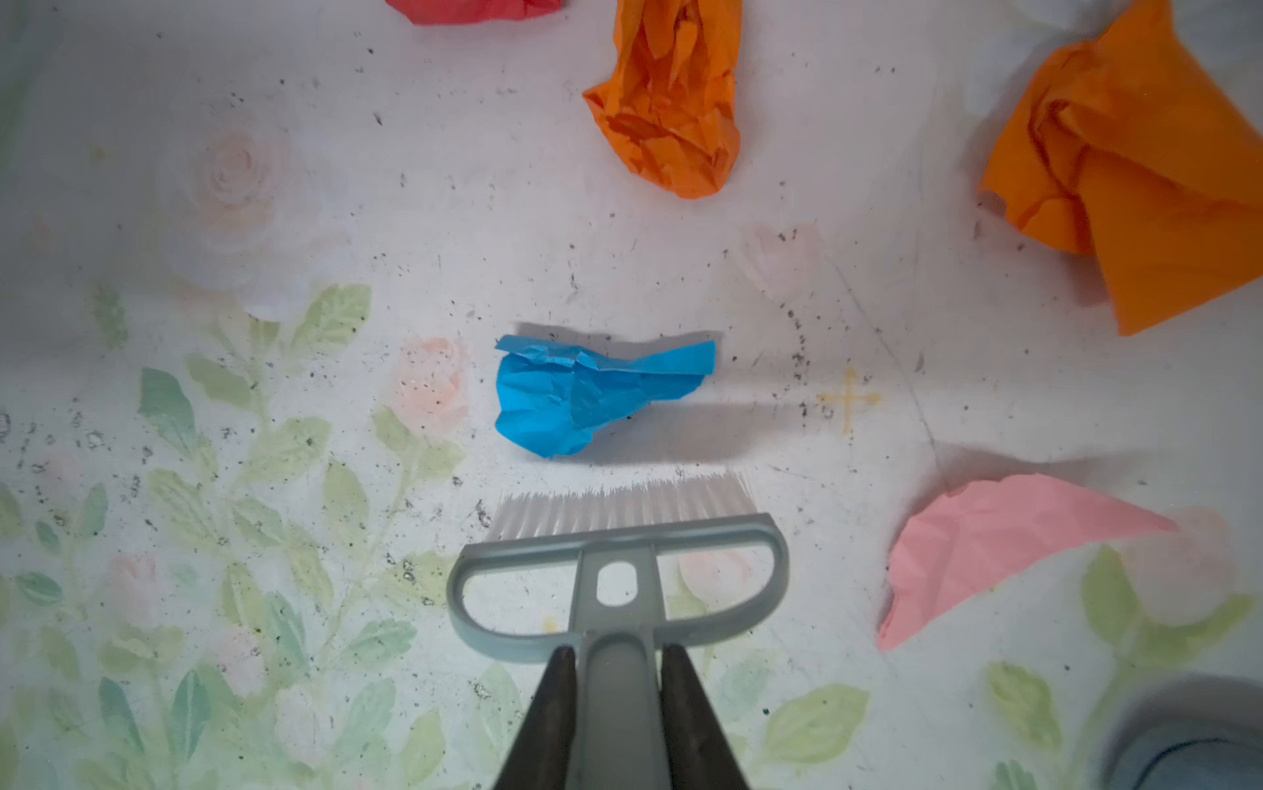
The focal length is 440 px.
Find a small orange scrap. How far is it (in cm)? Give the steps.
Pixel: (664, 103)
Edge pixels: (585, 97), (733, 99)
Span in the image = sqrt((733 - 585)^2 + (99 - 97)^2) = 148 px
True span ≈ 6.0 cm
Distance = focal length * true span / span in the image = 440 * 6.0 / 148 = 17.8 cm
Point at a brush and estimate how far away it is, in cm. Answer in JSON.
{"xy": [633, 634], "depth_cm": 9.4}
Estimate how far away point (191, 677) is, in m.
0.259
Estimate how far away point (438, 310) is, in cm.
22.1
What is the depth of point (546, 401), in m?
0.196
